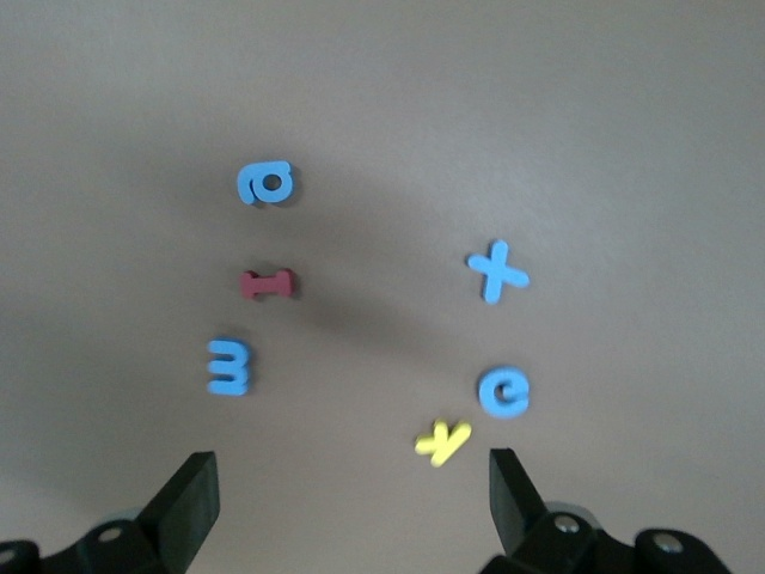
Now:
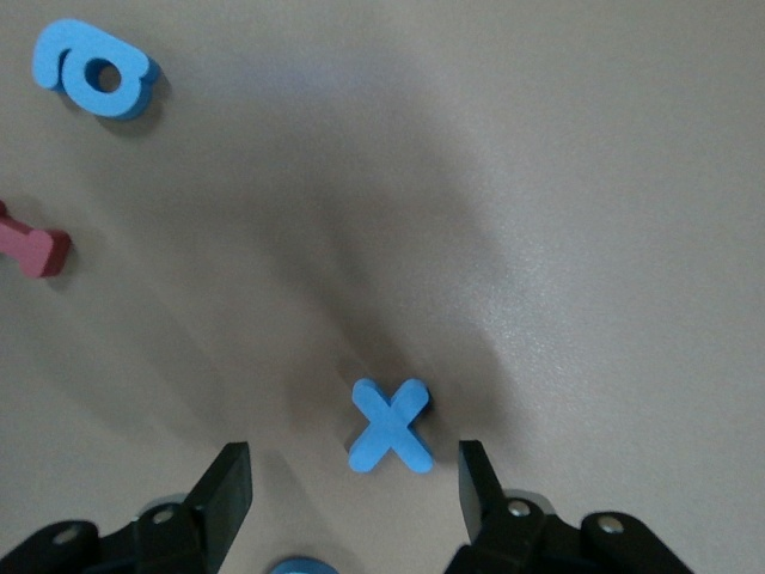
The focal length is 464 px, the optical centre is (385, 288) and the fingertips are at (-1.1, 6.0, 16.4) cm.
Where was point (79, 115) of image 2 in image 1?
[266, 208]
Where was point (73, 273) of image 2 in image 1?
[301, 287]
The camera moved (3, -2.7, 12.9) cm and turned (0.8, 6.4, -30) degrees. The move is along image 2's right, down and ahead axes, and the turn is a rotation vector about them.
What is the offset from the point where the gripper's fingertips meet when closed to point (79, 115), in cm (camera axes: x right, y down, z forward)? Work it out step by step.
Same point in image 1: (266, 208)
Lens distortion: small
Without the rotation = (266, 208) rotated by (-0.8, -6.4, 30) degrees = (269, 149)
Disparity in x = 269 - 79 = 190 px
Pixels from centre = 269 - 385 = -116 px
Depth = (focal length * move right - pixels from centre * move ahead) / disparity = (464 * 3 - (-116) * 12.9) / 190 = (1392 - (-1496.4)) / 190 = 2888.4 / 190 = 15.2 cm
Right of the camera ~ -10.2 cm
Down from the camera ~ -5.8 cm
From the fingertips = (right, down, depth) - fingertips = (-10.2, -5.8, 15.2) - (-1.1, 6.0, 16.4) = (-9.1, -11.8, -1.2) cm
Would closing now pinch that exact spot? no
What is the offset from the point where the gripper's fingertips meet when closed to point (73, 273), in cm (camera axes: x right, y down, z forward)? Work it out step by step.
Same point in image 1: (301, 287)
Lens distortion: small
Without the rotation = (301, 287) rotated by (-0.8, -6.4, 30) degrees = (259, 237)
Disparity in x = 259 - 73 = 186 px
Pixels from centre = 259 - 385 = -126 px
Depth = (focal length * move right - pixels from centre * move ahead) / disparity = (464 * 3 - (-126) * 12.9) / 186 = (1392 - (-1625.4)) / 186 = 3017.4 / 186 = 16.2 cm
Right of the camera = (x - centre x) * depth / focal length = (73 - 385) * 16.2 / 464 = -10.9 cm
Down from the camera = (y - centre y) * depth / focal length = (273 - 288) * 16.2 / 464 = -0.5 cm
From the fingertips = (right, down, depth) - fingertips = (-10.9, -0.5, 16.2) - (-1.1, 6.0, 16.4) = (-9.8, -6.5, -0.2) cm
Would closing now pinch that exact spot? no
